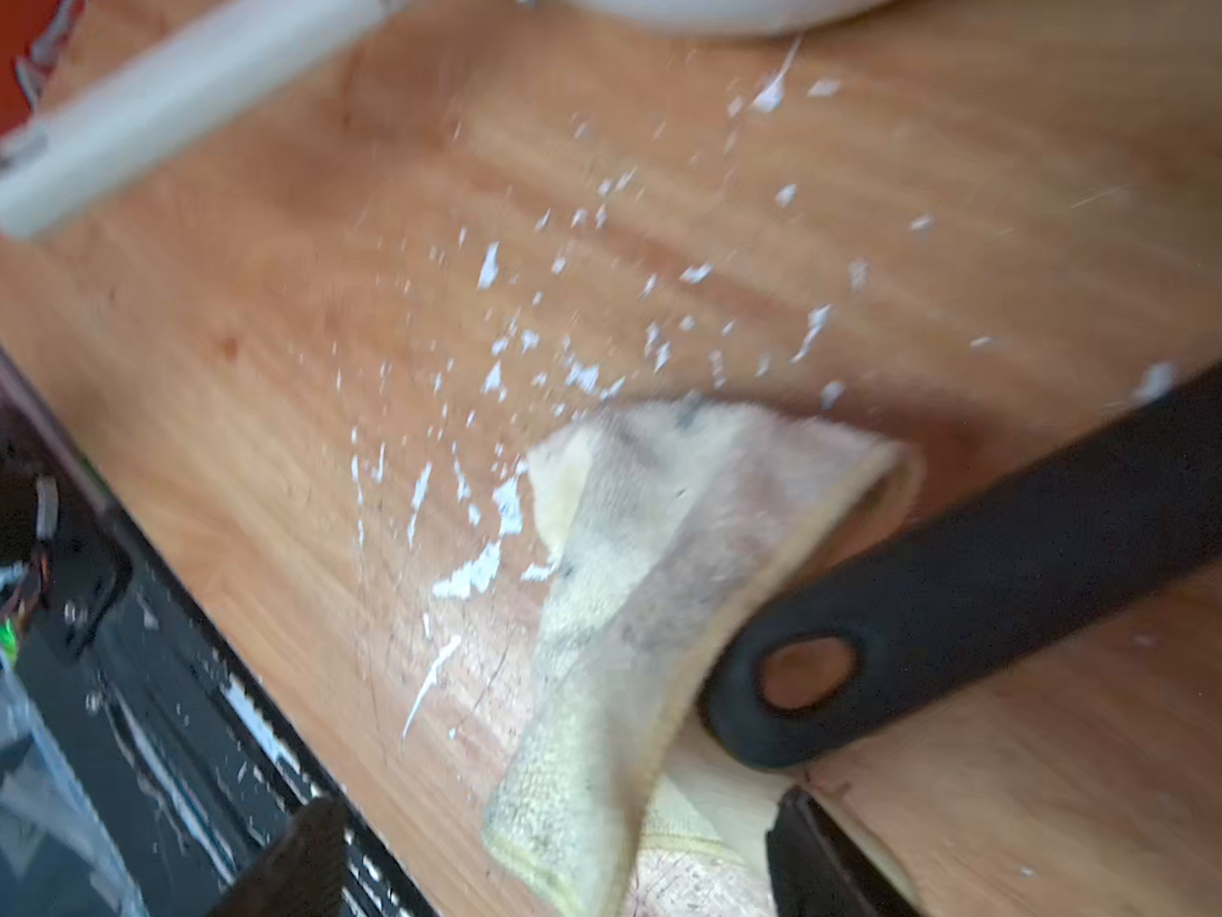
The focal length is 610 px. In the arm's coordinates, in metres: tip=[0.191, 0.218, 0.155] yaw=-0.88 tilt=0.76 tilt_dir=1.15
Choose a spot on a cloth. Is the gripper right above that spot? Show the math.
Cloth: at (648, 481)
Where the gripper would land: (639, 767)
Gap right in the picture: about -0.015 m
Gap up in the picture: about 0.073 m
Picture right, in the arm's axes = (cos(yaw), sin(yaw)) = (cos(-0.88), sin(-0.88)) = (0.637, -0.771)
Picture up, in the arm's axes = (-sin(yaw), cos(yaw)) = (0.771, 0.637)
Move = gap right * picture right + gap up * picture up = -0.015 * (0.637, -0.771) + 0.073 * (0.771, 0.637) = (0.047, 0.058) m
Goal = tip + move = (0.191, 0.218) + (0.047, 0.058) = (0.238, 0.276) m
Distance to move = sqrt(0.047^2 + 0.058^2) = 0.075 m
Lined up (within 0.02 m)? 0.075 >= 0.02, so no
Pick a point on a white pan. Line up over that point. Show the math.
White pan: at (88, 143)
Where the gripper would land: (639, 767)
Gap right in the picture: about -0.217 m
Gap up in the picture: about 0.199 m
Picture right, in the arm's axes = (cos(yaw), sin(yaw)) = (cos(-0.88), sin(-0.88)) = (0.637, -0.771)
Picture up, in the arm's axes = (-sin(yaw), cos(yaw)) = (0.771, 0.637)
Move = gap right * picture right + gap up * picture up = -0.217 * (0.637, -0.771) + 0.199 * (0.771, 0.637) = (0.015, 0.294) m
Goal = tip + move = (0.191, 0.218) + (0.015, 0.294) = (0.206, 0.512) m
Distance to move = sqrt(0.015^2 + 0.294^2) = 0.294 m
Lined up before the move (within 0.02 m)? 0.294 >= 0.02, so no
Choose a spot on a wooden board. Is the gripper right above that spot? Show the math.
Wooden board: at (1113, 150)
Where the gripper would land: (639, 767)
Gap right in the picture: about 0.140 m
Gap up in the picture: about 0.176 m
Picture right, in the arm's axes = (cos(yaw), sin(yaw)) = (cos(-0.88), sin(-0.88)) = (0.637, -0.771)
Picture up, in the arm's axes = (-sin(yaw), cos(yaw)) = (0.771, 0.637)
Move = gap right * picture right + gap up * picture up = 0.140 * (0.637, -0.771) + 0.176 * (0.771, 0.637) = (0.225, 0.004) m
Goal = tip + move = (0.191, 0.218) + (0.225, 0.004) = (0.416, 0.222) m
Distance to move = sqrt(0.225^2 + 0.004^2) = 0.225 m
Lined up (within 0.02 m)? 0.225 >= 0.02, so no
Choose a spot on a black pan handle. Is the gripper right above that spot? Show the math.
Black pan handle: at (1095, 497)
Where the gripper would land: (639, 767)
Gap right in the picture: about 0.085 m
Gap up in the picture: about 0.051 m
Picture right, in the arm's axes = (cos(yaw), sin(yaw)) = (cos(-0.88), sin(-0.88)) = (0.637, -0.771)
Picture up, in the arm's axes = (-sin(yaw), cos(yaw)) = (0.771, 0.637)
Move = gap right * picture right + gap up * picture up = 0.085 * (0.637, -0.771) + 0.051 * (0.771, 0.637) = (0.093, -0.033) m
Goal = tip + move = (0.191, 0.218) + (0.093, -0.033) = (0.284, 0.185) m
Distance to move = sqrt(0.093^2 + (-0.033)^2) = 0.099 m
Lined up (within 0.02 m)? 0.099 >= 0.02, so no
